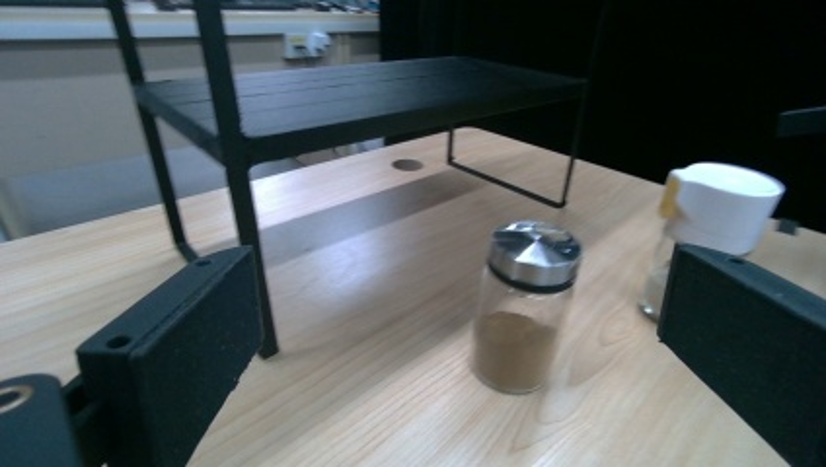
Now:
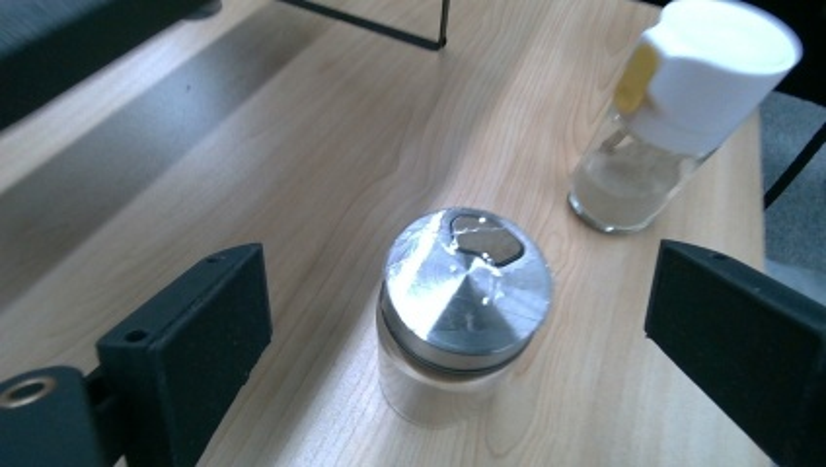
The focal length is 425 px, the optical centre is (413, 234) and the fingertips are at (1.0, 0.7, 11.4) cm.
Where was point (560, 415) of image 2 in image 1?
[598, 417]
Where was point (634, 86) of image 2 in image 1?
[667, 201]
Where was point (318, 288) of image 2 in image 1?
[443, 303]
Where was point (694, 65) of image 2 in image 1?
[705, 187]
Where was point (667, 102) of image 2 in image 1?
[692, 211]
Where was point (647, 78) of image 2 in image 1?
[674, 194]
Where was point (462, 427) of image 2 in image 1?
[521, 398]
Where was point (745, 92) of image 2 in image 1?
[747, 205]
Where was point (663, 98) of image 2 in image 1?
[688, 208]
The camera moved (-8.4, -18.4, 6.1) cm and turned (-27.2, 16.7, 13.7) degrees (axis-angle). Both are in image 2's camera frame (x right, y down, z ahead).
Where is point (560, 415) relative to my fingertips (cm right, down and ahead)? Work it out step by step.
Same point in image 1: (598, 417)
Lens distortion: small
With the camera's turn undone = (598, 417) rotated by (27.2, -16.7, -13.7) degrees = (466, 172)
Parallax in y = 172 - 415 = -243 px
Pixels from centre = 172 - 234 = -62 px
Depth = (focal length * move down - pixels from centre * move ahead) / parallax = (425 * (-18.4) - (-62) * 6.1) / (-243) = (-7820 - (-378.2)) / (-243) = -7441.8 / (-243) = 30.6 cm
Right of the camera ≈ 10.7 cm
Down from the camera ≈ 13.2 cm
From the fingertips = (right, down, depth) - fingertips = (10.7, 13.2, 30.6) - (1.0, 0.7, 11.4) = (9.7, 12.5, 19.2) cm
Between the fingers? no
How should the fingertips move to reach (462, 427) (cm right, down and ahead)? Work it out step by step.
Same point in image 1: (521, 398)
Lens distortion: small
With the camera's turn undone = (521, 398) rotated by (27.2, -16.7, -13.7) degrees = (401, 174)
Parallax in y = 174 - 427 = -253 px
Pixels from centre = 174 - 234 = -60 px
Depth = (focal length * move down - pixels from centre * move ahead) / parallax = (425 * (-18.4) - (-60) * 6.1) / (-253) = (-7820 - (-366)) / (-253) = -7454 / (-253) = 29.5 cm
Right of the camera ≈ 3.5 cm
Down from the camera ≈ 13.5 cm
From the fingertips = (right, down, depth) - fingertips = (3.5, 13.5, 29.5) - (1.0, 0.7, 11.4) = (2.5, 12.8, 18.1) cm
Between the fingers? no
